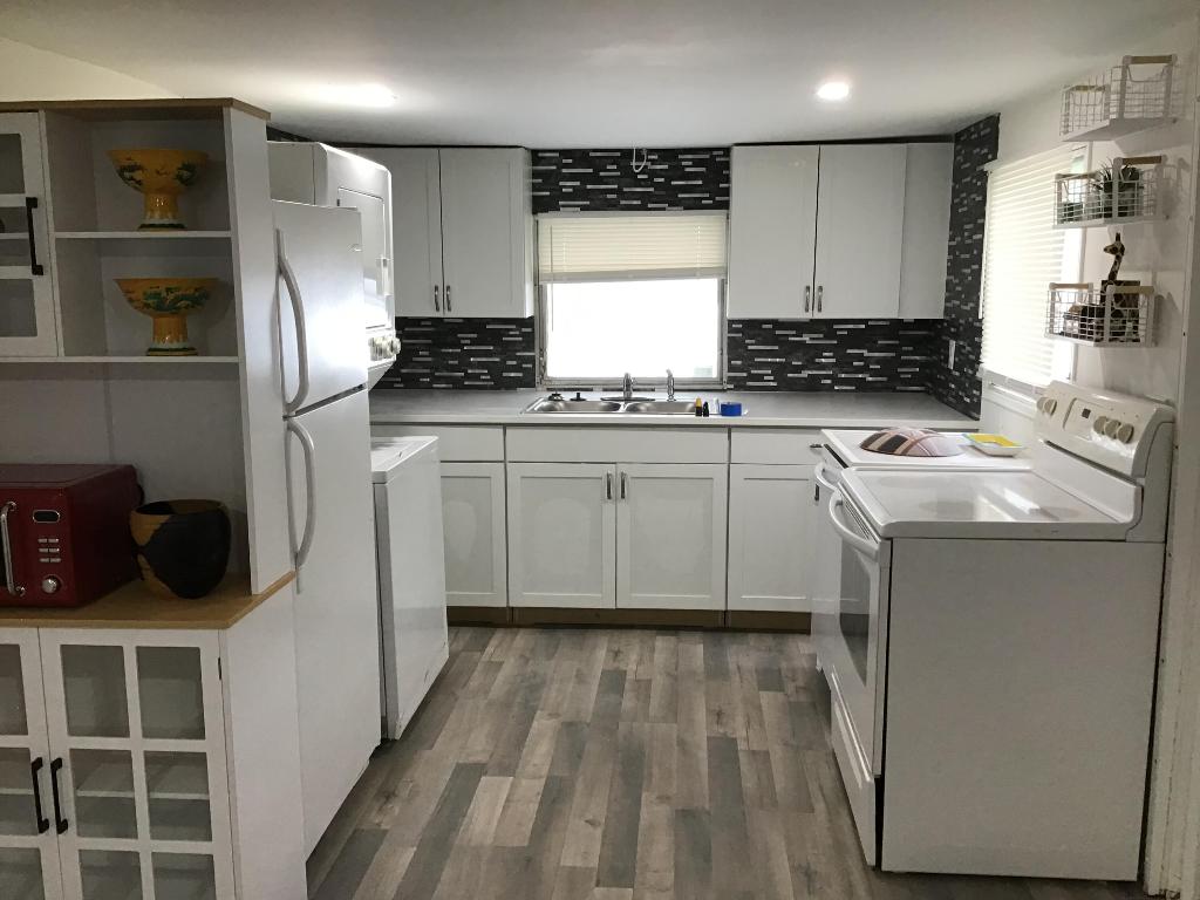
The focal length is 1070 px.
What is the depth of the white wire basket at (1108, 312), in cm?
293.2
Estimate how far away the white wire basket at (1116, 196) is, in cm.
288.0
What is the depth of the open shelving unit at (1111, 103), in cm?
281.7
